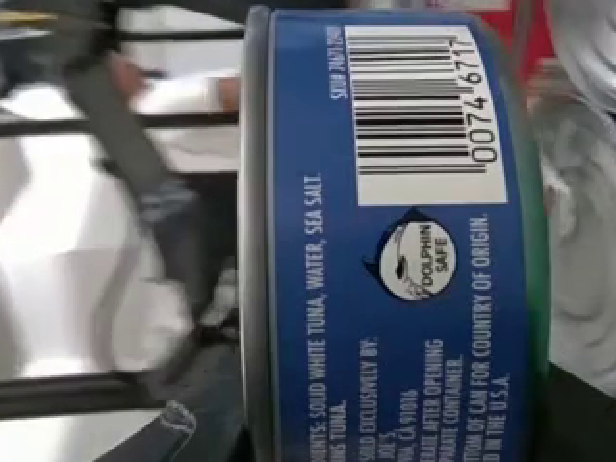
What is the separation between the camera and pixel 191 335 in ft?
1.518

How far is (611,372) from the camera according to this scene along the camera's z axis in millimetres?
156

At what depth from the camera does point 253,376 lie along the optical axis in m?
0.071

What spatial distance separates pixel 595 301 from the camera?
161mm

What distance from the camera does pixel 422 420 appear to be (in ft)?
0.232

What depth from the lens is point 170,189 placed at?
48.0cm

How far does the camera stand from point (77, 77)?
489 millimetres

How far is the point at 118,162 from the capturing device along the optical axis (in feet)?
1.583

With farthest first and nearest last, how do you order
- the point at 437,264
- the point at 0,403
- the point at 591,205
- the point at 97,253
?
1. the point at 97,253
2. the point at 0,403
3. the point at 591,205
4. the point at 437,264

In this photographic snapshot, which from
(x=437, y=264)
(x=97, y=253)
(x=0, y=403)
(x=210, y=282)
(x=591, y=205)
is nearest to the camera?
(x=437, y=264)

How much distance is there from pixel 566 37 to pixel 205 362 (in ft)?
1.187

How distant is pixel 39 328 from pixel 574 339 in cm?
436.5

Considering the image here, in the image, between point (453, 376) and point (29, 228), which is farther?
point (29, 228)

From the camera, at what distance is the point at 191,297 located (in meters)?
0.459

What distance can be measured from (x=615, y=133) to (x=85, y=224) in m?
4.226

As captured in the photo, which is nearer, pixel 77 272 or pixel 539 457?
pixel 539 457

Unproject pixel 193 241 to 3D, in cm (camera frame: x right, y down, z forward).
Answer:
(-8.4, 0.8, 46.5)

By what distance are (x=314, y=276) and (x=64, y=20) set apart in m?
0.489

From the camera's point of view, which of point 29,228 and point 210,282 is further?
point 29,228

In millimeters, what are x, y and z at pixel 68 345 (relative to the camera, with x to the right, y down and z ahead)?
(-1578, 756, 4134)

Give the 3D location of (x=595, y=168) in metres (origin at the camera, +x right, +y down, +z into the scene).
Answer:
(0.072, -0.016, 0.155)
